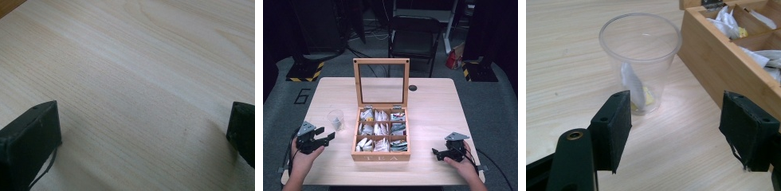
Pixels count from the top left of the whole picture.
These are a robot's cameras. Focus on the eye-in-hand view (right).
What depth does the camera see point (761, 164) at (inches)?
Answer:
2.8 in
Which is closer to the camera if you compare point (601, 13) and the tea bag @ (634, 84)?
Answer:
The tea bag @ (634, 84)
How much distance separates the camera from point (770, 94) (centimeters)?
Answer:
14.6 cm
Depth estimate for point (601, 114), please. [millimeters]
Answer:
76 mm
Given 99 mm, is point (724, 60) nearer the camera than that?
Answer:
No
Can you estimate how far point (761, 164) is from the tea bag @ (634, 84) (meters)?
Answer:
0.114 m
